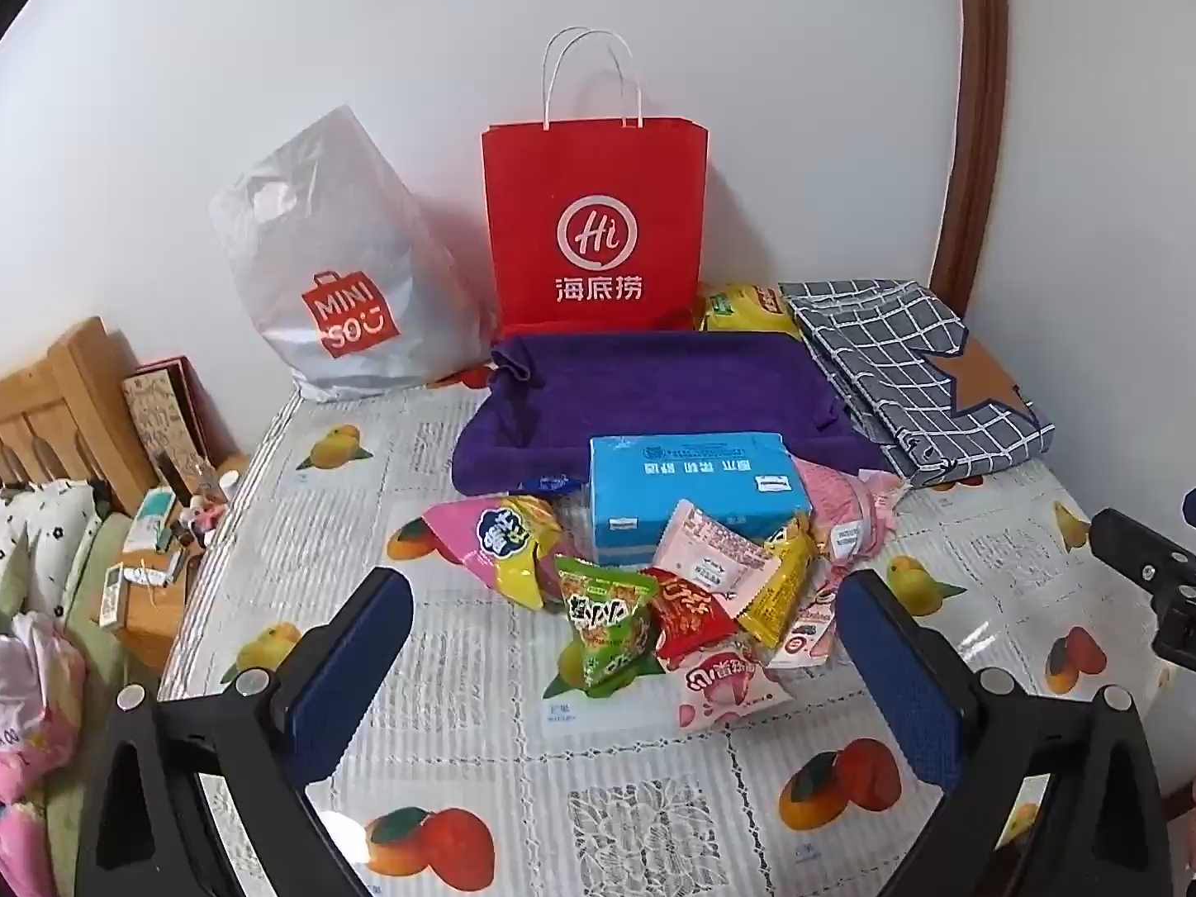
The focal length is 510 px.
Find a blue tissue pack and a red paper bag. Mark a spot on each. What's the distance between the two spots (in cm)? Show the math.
Blue tissue pack: pixel (740, 479), depth: about 35.4 cm
Red paper bag: pixel (593, 206), depth: about 48.7 cm
Gap across the image: about 28.7 cm
Depth gap = 48.7 - 35.4 = 13.3 cm
Distance = sqrt(gap across the image^2 + depth gap^2) = sqrt(28.7^2 + 13.3^2) = 31.6 cm
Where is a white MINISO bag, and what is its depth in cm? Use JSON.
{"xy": [345, 281], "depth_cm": 43.9}
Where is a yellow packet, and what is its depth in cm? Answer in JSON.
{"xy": [767, 617], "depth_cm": 30.9}
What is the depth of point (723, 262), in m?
0.668
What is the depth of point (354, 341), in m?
0.481
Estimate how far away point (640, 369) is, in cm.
56.9
